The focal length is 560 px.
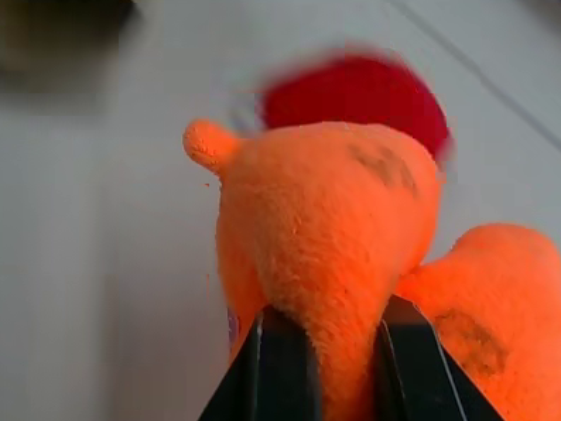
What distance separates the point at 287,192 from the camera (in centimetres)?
9.0

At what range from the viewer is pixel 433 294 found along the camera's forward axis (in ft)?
0.360

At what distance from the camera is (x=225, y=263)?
0.108m

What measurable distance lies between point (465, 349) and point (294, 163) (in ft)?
0.156

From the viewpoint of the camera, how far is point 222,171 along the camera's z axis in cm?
11.3

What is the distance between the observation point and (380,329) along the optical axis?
7.5cm

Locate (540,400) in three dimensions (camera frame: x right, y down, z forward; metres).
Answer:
(0.050, 0.036, 0.103)

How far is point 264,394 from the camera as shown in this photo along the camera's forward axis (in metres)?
0.063

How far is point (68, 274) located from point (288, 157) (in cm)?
11.5

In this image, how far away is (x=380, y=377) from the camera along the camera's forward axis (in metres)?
0.070

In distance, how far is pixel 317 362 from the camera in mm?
70

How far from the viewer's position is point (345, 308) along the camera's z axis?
7.5 centimetres

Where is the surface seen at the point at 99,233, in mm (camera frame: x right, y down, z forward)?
(-62, 8, 193)

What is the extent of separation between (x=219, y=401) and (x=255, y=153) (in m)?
0.049

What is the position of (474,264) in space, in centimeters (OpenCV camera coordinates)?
(4.2, 1.2, 11.9)

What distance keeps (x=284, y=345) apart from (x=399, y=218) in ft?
0.109

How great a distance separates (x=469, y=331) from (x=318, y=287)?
44 millimetres
